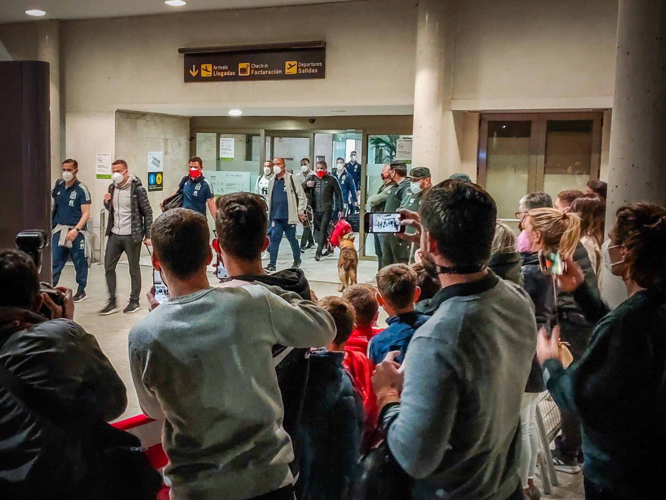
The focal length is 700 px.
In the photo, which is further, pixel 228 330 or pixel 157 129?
pixel 157 129

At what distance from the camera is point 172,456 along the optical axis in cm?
209

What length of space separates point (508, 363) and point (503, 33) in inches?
315

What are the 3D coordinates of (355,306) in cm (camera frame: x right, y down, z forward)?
(11, 28, 351)

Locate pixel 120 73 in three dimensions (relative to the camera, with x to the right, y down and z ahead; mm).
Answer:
(-3591, -2966, 11836)

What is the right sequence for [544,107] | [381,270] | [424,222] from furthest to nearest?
[544,107] → [381,270] → [424,222]

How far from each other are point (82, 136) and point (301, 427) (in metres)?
10.9

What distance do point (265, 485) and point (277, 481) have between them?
0.14 ft

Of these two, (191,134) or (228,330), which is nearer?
(228,330)

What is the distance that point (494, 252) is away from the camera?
10.0ft

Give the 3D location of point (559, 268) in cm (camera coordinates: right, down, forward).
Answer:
(91, 7, 282)

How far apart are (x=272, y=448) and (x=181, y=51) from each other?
10101 mm

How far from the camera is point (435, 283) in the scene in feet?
12.1

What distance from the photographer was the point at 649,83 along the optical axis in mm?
4094

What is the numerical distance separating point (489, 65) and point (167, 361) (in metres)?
8.13

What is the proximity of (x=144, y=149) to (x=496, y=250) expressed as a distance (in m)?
10.4

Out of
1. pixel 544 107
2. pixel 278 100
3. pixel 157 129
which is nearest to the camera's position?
pixel 544 107

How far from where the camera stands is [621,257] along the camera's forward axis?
7.98ft

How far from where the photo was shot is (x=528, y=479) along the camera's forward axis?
3.75 m

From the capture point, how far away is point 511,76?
912 centimetres

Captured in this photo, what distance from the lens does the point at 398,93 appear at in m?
9.90

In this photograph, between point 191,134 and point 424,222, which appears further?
point 191,134

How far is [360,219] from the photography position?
1253cm
